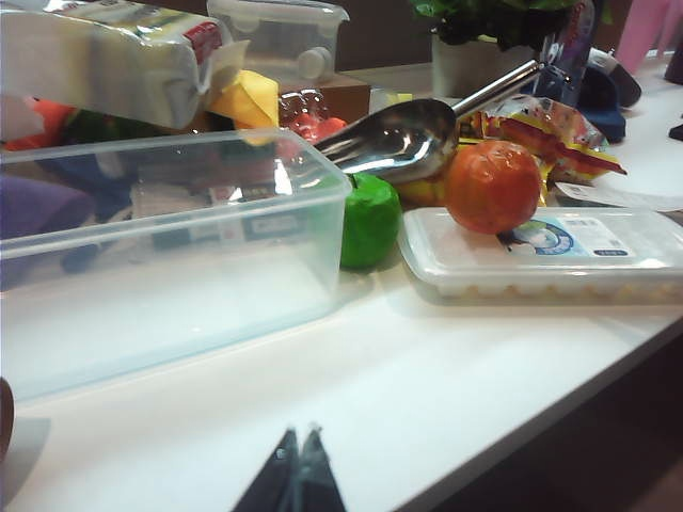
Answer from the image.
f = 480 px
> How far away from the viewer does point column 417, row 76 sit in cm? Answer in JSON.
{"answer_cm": 89}
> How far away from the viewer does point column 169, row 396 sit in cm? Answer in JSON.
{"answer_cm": 29}
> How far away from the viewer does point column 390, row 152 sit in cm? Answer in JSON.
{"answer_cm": 47}
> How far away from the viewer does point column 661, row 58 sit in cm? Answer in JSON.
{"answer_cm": 138}
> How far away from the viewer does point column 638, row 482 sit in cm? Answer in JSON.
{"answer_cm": 80}
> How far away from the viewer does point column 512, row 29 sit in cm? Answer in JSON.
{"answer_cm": 62}
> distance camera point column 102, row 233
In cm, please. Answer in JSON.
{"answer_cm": 25}
